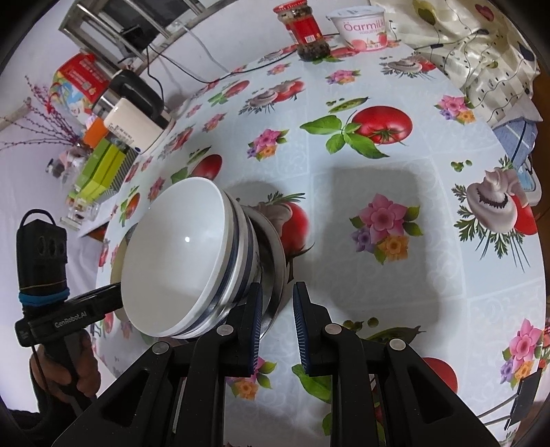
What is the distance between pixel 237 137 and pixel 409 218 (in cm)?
25.5

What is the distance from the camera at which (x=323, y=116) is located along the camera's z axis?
0.22 meters

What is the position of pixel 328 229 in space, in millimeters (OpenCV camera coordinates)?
(44, -4, 170)

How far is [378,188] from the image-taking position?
0.529ft

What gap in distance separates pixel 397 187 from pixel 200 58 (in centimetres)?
72.6

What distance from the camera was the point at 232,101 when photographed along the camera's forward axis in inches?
14.15

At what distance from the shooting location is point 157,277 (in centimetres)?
14.9

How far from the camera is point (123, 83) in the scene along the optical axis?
30.4 cm

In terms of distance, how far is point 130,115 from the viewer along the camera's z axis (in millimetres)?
378

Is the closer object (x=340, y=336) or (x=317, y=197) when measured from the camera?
(x=340, y=336)

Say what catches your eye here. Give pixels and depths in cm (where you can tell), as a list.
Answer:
- kettle [134, 113]: 38.2 cm
- jar [305, 31]
- yoghurt tub [361, 24]
- white bowl [171, 258]: 15.8 cm

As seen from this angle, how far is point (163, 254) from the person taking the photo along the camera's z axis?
0.16 meters

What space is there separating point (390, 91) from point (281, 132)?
15.5 cm

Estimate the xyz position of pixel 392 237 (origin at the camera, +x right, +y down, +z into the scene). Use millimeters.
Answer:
(89, 2, 142)

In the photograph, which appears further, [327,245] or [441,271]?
[327,245]

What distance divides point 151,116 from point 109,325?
50.0cm

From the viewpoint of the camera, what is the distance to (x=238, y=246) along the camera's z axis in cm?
10.5

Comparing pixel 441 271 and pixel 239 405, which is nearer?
pixel 441 271
